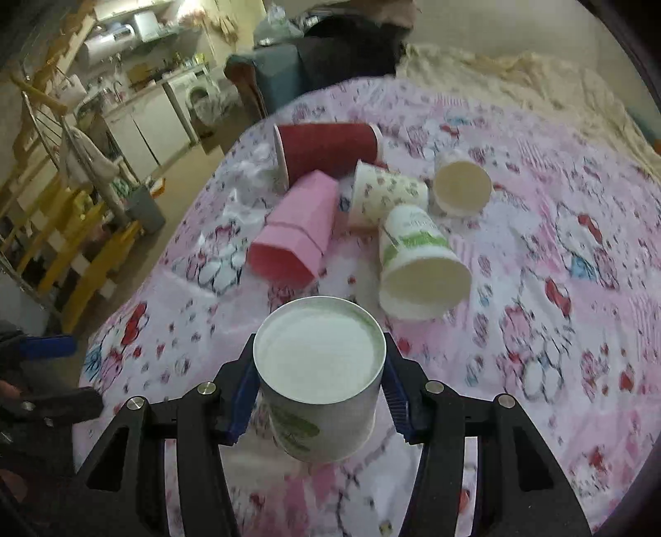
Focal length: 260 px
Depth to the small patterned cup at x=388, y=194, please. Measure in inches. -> 8.5 inches
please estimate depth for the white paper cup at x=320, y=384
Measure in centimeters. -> 8.9 centimeters
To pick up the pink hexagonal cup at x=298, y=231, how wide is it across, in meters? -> 0.061 meters
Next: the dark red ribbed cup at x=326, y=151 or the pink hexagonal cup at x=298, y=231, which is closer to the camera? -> the pink hexagonal cup
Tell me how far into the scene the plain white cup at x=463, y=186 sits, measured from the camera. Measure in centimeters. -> 23.0 centimeters
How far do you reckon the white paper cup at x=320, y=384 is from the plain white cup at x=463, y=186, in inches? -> 9.8 inches
